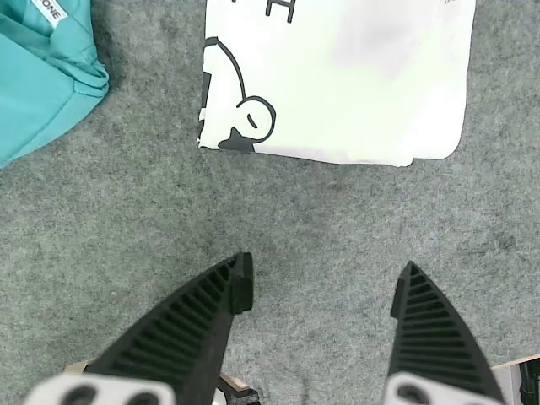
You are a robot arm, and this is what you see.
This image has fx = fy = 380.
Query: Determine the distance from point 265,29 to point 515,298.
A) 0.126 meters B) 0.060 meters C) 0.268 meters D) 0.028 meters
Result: C) 0.268 meters
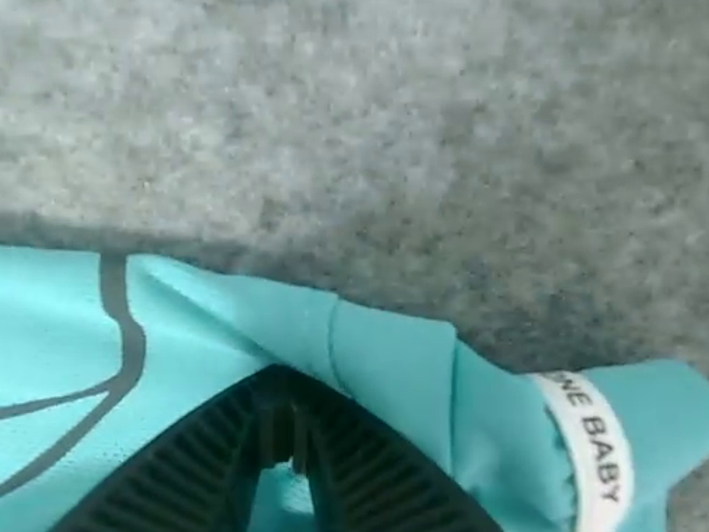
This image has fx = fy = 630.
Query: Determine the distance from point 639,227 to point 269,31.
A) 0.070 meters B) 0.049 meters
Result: A) 0.070 meters
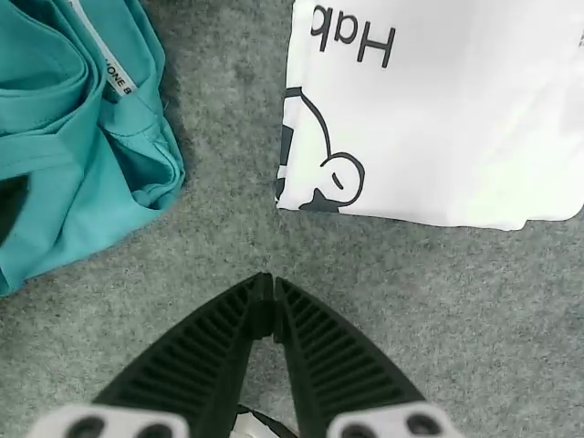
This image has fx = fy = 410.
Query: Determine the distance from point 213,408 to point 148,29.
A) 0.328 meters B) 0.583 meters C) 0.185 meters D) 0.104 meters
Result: C) 0.185 meters
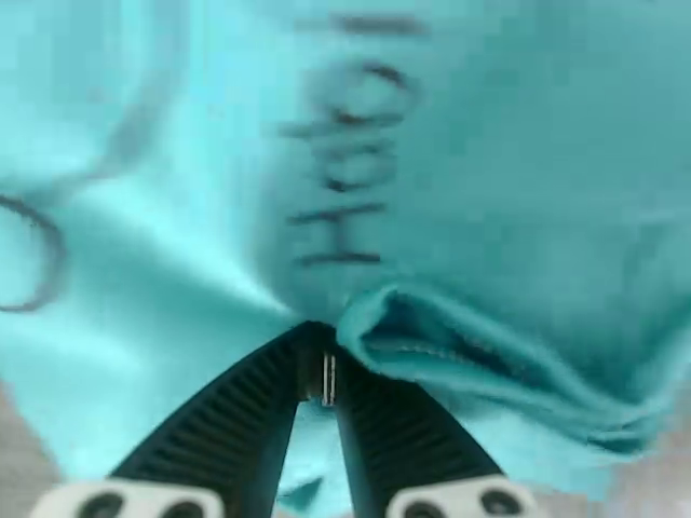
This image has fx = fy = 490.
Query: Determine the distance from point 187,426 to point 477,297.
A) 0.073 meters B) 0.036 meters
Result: A) 0.073 meters
